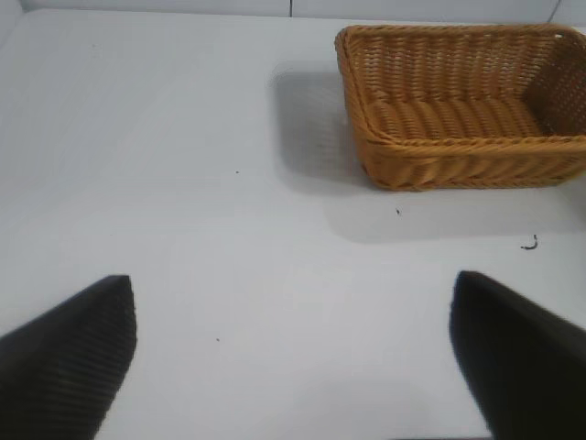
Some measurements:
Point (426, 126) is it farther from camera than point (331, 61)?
nope

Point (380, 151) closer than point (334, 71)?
yep

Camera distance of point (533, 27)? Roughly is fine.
21 inches

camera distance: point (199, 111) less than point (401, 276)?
nope

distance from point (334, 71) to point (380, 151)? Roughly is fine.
9 inches

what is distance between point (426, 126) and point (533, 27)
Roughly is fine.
6 inches

